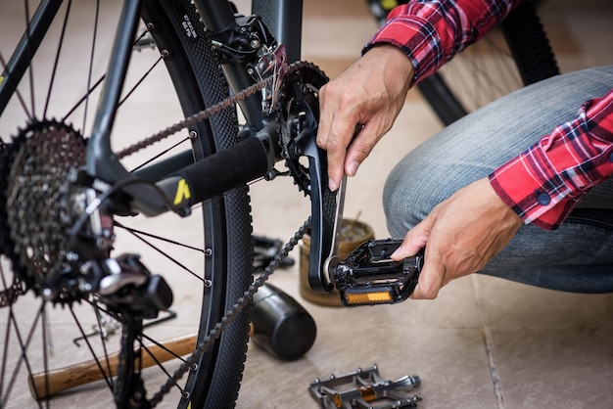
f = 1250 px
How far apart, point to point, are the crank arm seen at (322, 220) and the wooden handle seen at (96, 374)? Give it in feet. 1.2 ft
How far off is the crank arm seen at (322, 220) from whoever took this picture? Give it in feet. 4.8 ft
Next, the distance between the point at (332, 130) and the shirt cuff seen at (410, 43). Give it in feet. 0.6 ft
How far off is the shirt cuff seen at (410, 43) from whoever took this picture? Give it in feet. 5.1 ft
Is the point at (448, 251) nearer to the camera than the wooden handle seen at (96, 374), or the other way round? The point at (448, 251)
